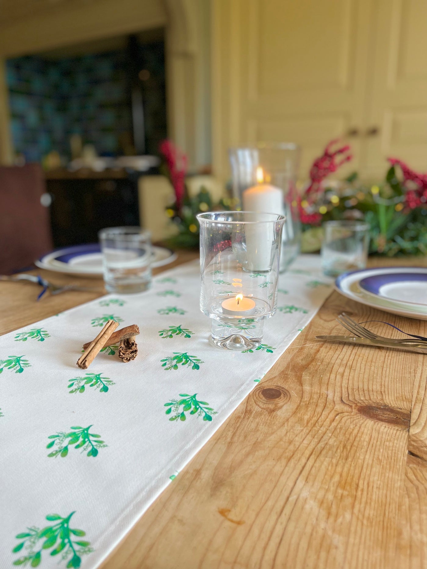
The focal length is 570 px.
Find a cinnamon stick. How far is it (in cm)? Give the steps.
Position in the image: (118, 336)
Endpoints: (83, 348), (139, 328)
Size in the image = √((139 − 83)² + (348 − 328)²) = 59 px
True size ≈ 6.7 cm
Depth = focal length × true size / size in the image = 570 × 6.7 / 59 = 64.7 cm
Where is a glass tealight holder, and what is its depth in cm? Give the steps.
Position in the image: (239, 274)
Endpoints: (235, 349), (241, 212)
Size in the image = √((241 − 235)² + (349 − 212)²) = 137 px
True size ≈ 15.4 cm
Depth = focal length × true size / size in the image = 570 × 15.4 / 137 = 64.1 cm
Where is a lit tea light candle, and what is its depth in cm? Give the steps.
Position in the image: (238, 306)
Endpoints: (221, 306), (256, 306)
Size in the image = 256 − 221 = 35 px
True size ≈ 3.8 cm
Depth = focal length × true size / size in the image = 570 × 3.8 / 35 = 61.9 cm
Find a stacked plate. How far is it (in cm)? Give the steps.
Position in the image: (91, 260)
Endpoints: (34, 262), (175, 255)
Size in the image = √((175 − 34)² + (262 − 255)²) = 141 px
True size ≈ 26.3 cm
Depth = focal length × true size / size in the image = 570 × 26.3 / 141 = 106.3 cm
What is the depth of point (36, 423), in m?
0.506
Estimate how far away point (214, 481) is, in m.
0.446
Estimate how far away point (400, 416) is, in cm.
51.9
